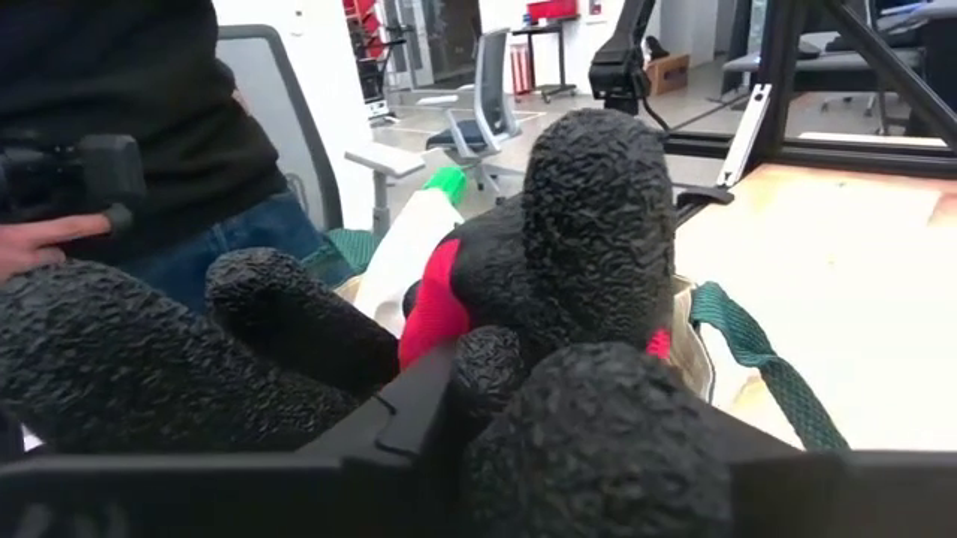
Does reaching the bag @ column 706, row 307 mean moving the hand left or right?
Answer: right
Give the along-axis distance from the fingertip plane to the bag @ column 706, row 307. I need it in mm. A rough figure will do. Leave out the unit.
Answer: 49
